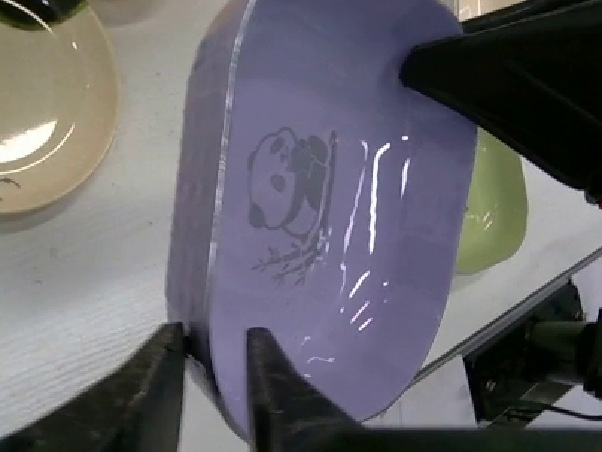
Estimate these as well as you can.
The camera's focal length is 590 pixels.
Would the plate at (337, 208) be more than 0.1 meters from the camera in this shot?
Yes
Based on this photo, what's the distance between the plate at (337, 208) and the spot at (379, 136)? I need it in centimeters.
3.5 centimeters
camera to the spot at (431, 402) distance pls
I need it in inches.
20.8 inches
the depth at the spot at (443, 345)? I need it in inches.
21.4 inches
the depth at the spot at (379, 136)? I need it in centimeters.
24.0 centimeters
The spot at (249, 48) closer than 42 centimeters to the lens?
Yes
